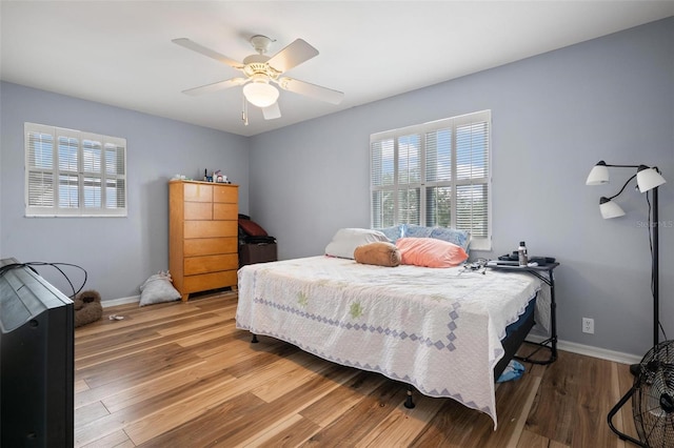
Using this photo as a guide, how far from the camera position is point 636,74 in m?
2.40

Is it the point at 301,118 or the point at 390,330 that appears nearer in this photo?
the point at 390,330

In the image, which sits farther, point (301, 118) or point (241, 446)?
point (301, 118)

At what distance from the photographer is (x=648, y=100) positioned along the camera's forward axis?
7.71 ft

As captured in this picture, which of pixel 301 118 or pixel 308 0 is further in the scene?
pixel 301 118

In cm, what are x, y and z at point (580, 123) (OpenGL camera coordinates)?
(194, 80, -260)

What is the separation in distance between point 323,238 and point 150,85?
2.65 metres

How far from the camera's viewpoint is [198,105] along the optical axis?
4043 mm

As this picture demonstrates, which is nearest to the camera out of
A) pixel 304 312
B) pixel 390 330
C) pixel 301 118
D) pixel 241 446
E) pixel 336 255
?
pixel 241 446

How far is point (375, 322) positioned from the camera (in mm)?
2021

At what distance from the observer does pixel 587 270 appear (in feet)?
8.48

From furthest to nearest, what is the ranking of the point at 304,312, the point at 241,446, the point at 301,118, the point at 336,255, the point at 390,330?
1. the point at 301,118
2. the point at 336,255
3. the point at 304,312
4. the point at 390,330
5. the point at 241,446

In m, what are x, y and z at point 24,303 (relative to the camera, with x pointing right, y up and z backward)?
(-0.47, -0.12, -0.49)

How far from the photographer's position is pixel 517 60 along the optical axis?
9.47 ft

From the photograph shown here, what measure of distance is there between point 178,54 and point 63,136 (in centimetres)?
205

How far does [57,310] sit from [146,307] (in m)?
4.13

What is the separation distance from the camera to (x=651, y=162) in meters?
2.34

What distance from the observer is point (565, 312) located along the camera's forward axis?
2.68m

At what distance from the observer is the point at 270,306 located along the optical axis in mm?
2670

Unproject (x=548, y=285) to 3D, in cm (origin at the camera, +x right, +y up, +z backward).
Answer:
(169, -49, -261)

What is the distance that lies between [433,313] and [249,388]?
127 cm

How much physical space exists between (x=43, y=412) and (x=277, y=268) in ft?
7.92

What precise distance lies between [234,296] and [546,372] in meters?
3.67
